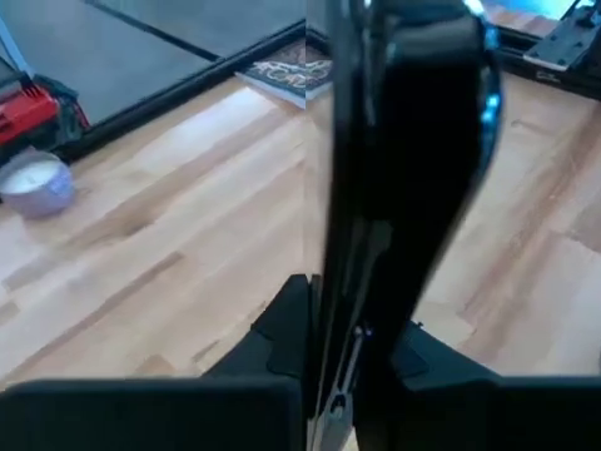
- The phone at (405, 188) — depth? Roughly is fine. Say it as you would aloud.
- Five centimetres
- What's the range from the camera to point (231, 155)? Roughly is fine. Say it as you would aloud.
- Forty-three centimetres
- camera-to-point (130, 218) minus camera-to-point (224, 307)? Roughly is fine. Say it as you would aloud.
- Seven centimetres
- What distance separates point (19, 162) from the camera? Roughly is fine. Say it as you would aloud.
- Thirty-eight centimetres
- What's the distance to point (207, 232) from the camera position? Roughly is fine. Say it as you would aloud.
- Thirty-six centimetres
- Range to point (508, 311)? Roughly is fine. Say it as you would aloud.
- Thirty centimetres
- Find the distance between point (15, 169) and the camera. Roughly is fine. Say it as you would aloud.
- Thirty-eight centimetres
- how far apart point (130, 218) and the phone at (405, 188)
Roughly is fine. Say it as you would aloud.
- Thirty-seven centimetres
